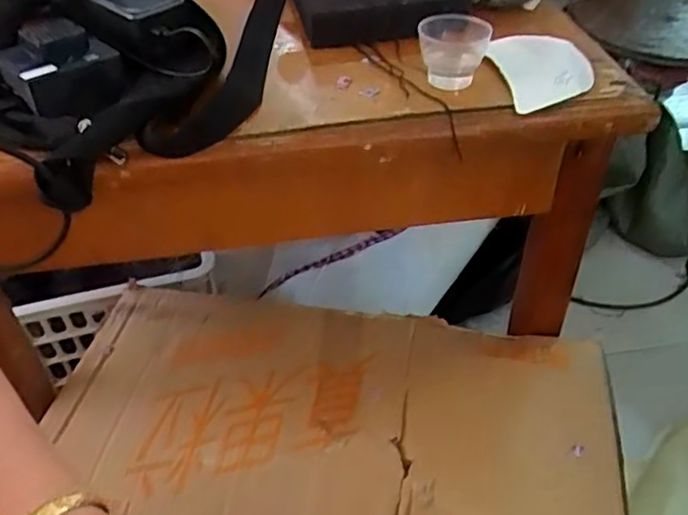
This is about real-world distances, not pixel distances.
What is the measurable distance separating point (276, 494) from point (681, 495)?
63.6cm

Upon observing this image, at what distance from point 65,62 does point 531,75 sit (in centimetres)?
36.3

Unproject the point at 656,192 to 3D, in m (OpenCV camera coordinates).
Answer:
(0.566, -0.117, 1.153)

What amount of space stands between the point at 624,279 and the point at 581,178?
0.647m

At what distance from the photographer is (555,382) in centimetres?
62.2

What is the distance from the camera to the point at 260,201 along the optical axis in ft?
1.645

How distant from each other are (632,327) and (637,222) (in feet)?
0.745

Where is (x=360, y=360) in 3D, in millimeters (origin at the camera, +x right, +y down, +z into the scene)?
(17, 105, 651)

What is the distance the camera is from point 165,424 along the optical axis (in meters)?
0.613

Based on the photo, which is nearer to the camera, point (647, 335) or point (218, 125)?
point (218, 125)

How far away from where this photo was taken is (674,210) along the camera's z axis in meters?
1.149

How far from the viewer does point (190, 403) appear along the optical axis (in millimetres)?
627

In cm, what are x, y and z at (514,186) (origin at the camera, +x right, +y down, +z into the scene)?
(14.4, -6.0, 53.7)

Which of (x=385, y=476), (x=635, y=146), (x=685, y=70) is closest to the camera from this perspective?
(x=385, y=476)

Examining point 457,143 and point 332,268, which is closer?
point 457,143

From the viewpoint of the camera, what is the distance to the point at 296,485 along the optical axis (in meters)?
0.568

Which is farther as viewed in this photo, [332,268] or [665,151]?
[665,151]

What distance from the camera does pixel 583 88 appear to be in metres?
0.501

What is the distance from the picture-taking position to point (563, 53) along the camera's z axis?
529mm

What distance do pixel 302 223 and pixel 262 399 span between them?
0.658 ft

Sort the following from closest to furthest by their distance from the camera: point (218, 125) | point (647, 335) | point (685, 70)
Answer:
1. point (218, 125)
2. point (685, 70)
3. point (647, 335)

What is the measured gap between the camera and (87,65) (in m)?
0.499

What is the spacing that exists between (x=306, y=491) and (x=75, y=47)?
16.08 inches
